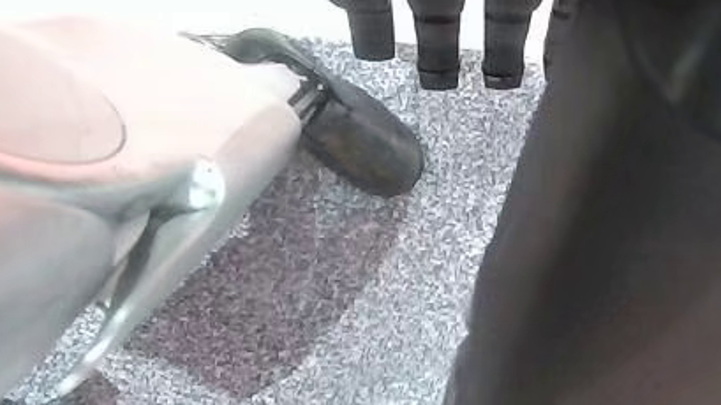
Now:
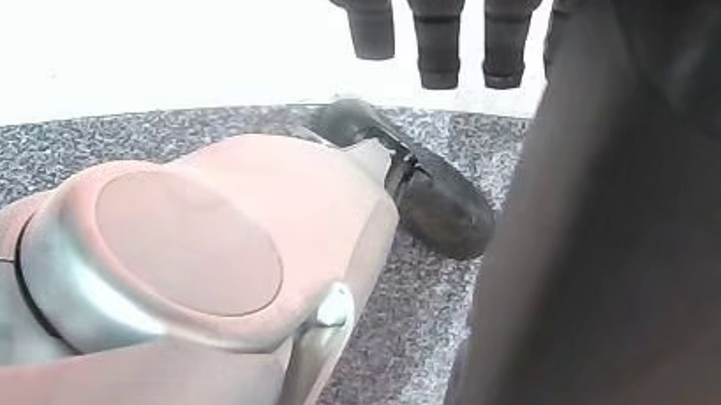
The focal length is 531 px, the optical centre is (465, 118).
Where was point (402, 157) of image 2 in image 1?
[315, 85]
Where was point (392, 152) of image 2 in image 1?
[302, 78]
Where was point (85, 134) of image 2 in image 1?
out of view
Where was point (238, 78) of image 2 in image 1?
[135, 8]
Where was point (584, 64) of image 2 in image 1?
on the gripper
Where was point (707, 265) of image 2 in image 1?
on the gripper
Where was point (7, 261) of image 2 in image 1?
out of view
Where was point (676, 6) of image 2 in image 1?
on the gripper
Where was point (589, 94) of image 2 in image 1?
on the gripper
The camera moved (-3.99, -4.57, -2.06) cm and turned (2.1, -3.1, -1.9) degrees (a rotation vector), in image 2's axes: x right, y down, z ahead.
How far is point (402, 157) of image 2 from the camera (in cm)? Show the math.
In image 1: (315, 85)
Lens distortion: small
Without the rotation = (315, 85) rotated by (-2.1, 3.1, 1.9) degrees = (347, 100)
Shift in y = 100 - 157 = -57 px
Pixels from centre = 100 - 118 = -18 px
Depth = (focal length × move down - pixels from centre × move ahead) / shift = (531 × (-4.57) - (-18) × (-2.06)) / (-57) = (-2426.67 - 37.08) / (-57) = -2463.75 / (-57) = 43.2 cm
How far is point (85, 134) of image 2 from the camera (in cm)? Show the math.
In image 1: out of view, so can't triangulate
Depth by eye ≈ 44.8 cm
